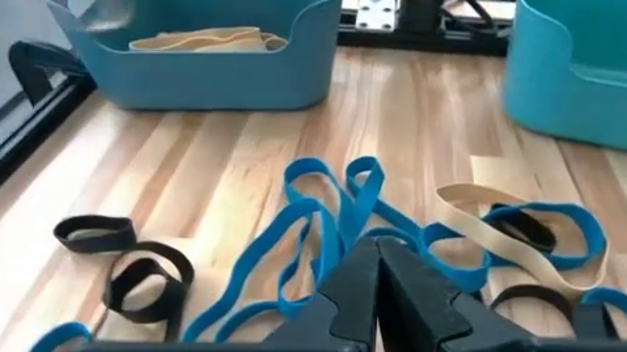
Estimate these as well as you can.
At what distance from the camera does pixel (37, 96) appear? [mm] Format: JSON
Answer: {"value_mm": 502}
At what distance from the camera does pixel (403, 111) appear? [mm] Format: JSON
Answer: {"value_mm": 447}
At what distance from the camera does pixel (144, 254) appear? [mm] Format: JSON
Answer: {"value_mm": 320}
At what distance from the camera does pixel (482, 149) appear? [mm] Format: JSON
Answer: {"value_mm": 399}
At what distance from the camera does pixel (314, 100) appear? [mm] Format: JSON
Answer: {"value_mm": 447}
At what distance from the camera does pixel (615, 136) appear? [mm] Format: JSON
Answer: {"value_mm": 378}
